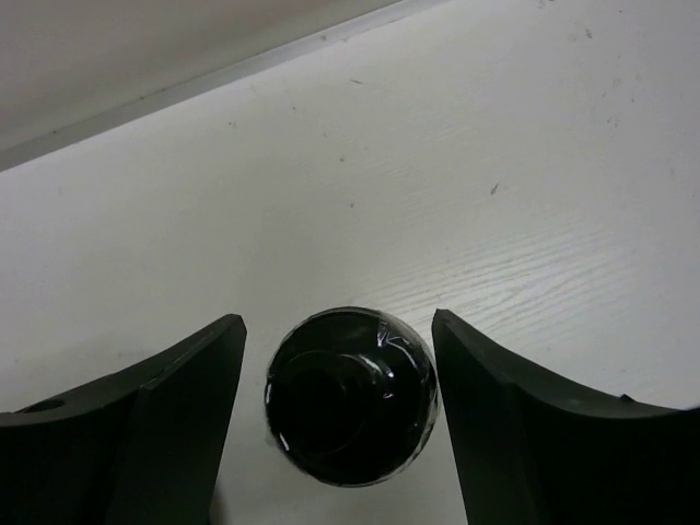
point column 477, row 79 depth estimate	28 centimetres
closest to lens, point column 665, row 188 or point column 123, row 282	Point column 665, row 188
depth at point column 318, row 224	27 centimetres
